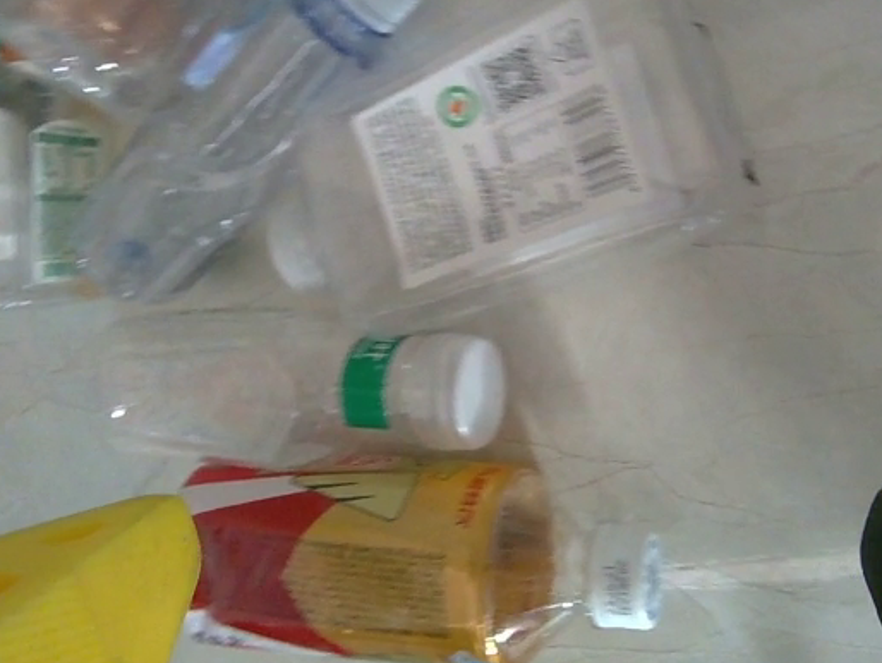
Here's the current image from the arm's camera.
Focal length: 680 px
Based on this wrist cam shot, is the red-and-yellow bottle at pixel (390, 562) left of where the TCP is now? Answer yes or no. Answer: Yes
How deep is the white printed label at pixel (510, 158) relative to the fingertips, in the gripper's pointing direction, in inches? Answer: 5.0 inches along the approach axis.
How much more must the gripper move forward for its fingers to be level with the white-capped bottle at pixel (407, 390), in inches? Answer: Around 4.7 inches forward.
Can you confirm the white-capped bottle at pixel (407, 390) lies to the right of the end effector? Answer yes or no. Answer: No
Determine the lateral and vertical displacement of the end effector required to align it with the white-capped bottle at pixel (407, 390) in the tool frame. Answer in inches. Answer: The alignment correction needed for the white-capped bottle at pixel (407, 390) in the gripper frame is 1.6 inches left and 2.5 inches down.
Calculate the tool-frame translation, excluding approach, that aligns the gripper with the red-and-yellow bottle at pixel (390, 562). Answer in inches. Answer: Move the gripper 1.7 inches left and 4.1 inches down.
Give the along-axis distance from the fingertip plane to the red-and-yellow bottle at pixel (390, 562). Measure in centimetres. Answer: It's 8.3 centimetres.
